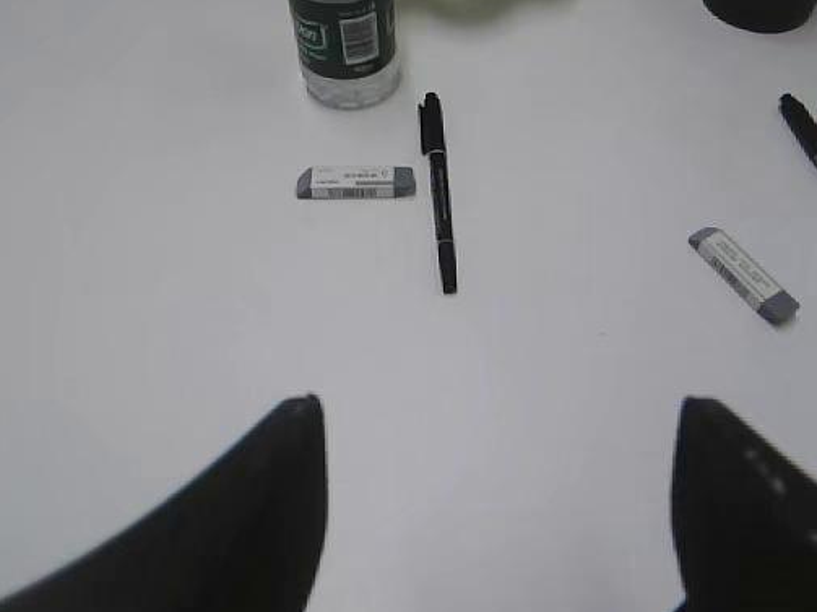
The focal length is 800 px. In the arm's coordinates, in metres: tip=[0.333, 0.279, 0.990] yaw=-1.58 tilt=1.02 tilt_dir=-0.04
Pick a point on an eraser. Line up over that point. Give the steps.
Eraser: at (354, 181)
Where the gripper would land: below the picture
Error right in the picture ≈ -0.062 m
Error up in the picture ≈ 0.247 m
Picture right, in the arm's axes = (cos(yaw), sin(yaw)) = (cos(-1.58), sin(-1.58)) = (-0.009, -1.000)
Picture up, in the arm's axes = (-sin(yaw), cos(yaw)) = (1.000, -0.009)
Move = error right * picture right + error up * picture up = -0.062 * (-0.009, -1.000) + 0.247 * (1.000, -0.009) = (0.248, 0.060) m
Goal = tip + move = (0.333, 0.279) + (0.248, 0.060) = (0.581, 0.339) m
Distance to move = sqrt(0.248^2 + 0.060^2) = 0.255 m
Lined up already (within 0.02 m)? 0.255 >= 0.02, so no
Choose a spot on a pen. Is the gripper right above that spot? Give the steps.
Pen: at (439, 187)
Where the gripper would land: below the picture
Error right in the picture ≈ -0.015 m
Error up in the picture ≈ 0.246 m
Picture right, in the arm's axes = (cos(yaw), sin(yaw)) = (cos(-1.58), sin(-1.58)) = (-0.009, -1.000)
Picture up, in the arm's axes = (-sin(yaw), cos(yaw)) = (1.000, -0.009)
Move = error right * picture right + error up * picture up = -0.015 * (-0.009, -1.000) + 0.246 * (1.000, -0.009) = (0.246, 0.013) m
Goal = tip + move = (0.333, 0.279) + (0.246, 0.013) = (0.579, 0.292) m
Distance to move = sqrt(0.246^2 + 0.013^2) = 0.246 m
Lined up (within 0.02 m)? 0.246 >= 0.02, so no
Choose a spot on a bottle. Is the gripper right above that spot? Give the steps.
Bottle: at (338, 12)
Where the gripper would land: below the picture
Error right in the picture ≈ -0.072 m
Error up in the picture ≈ 0.310 m
Picture right, in the arm's axes = (cos(yaw), sin(yaw)) = (cos(-1.58), sin(-1.58)) = (-0.009, -1.000)
Picture up, in the arm's axes = (-sin(yaw), cos(yaw)) = (1.000, -0.009)
Move = error right * picture right + error up * picture up = -0.072 * (-0.009, -1.000) + 0.310 * (1.000, -0.009) = (0.311, 0.069) m
Goal = tip + move = (0.333, 0.279) + (0.311, 0.069) = (0.644, 0.348) m
Distance to move = sqrt(0.311^2 + 0.069^2) = 0.319 m
Lined up (within 0.02 m)? 0.319 >= 0.02, so no
